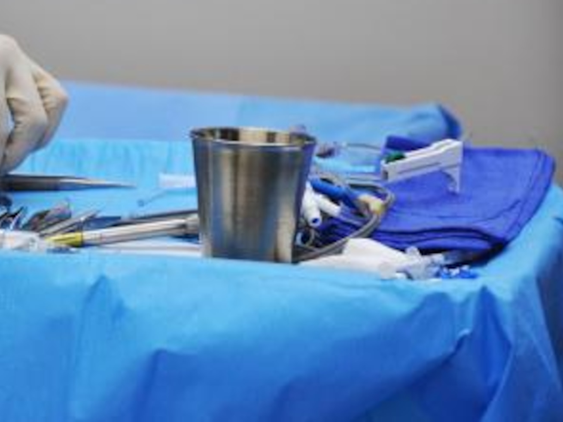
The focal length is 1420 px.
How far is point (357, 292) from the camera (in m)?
0.792
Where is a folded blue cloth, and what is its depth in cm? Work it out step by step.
Position in the image: (468, 210)
Endpoints: (329, 237), (552, 175)
Size in pixels = √((552 − 329)² + (237 − 175)²) = 231 px
Physical size ≈ 16.3 cm
Distance = focal length × physical size / size in pixels = 1420 × 16.3 / 231 = 100.2 cm
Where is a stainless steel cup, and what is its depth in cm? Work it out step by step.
Position in the image: (249, 189)
Endpoints: (247, 258), (252, 129)
Size in pixels = √((252 − 247)² + (258 − 129)²) = 129 px
Physical size ≈ 8.0 cm
Distance = focal length × physical size / size in pixels = 1420 × 8.0 / 129 = 88.1 cm
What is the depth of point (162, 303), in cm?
79.7
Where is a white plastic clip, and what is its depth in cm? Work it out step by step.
Position in the image: (427, 162)
Endpoints: (380, 169), (462, 157)
Size in pixels = √((462 − 380)² + (169 − 157)²) = 83 px
Physical size ≈ 6.1 cm
Distance = focal length × physical size / size in pixels = 1420 × 6.1 / 83 = 104.4 cm
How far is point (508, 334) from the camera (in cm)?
78.1
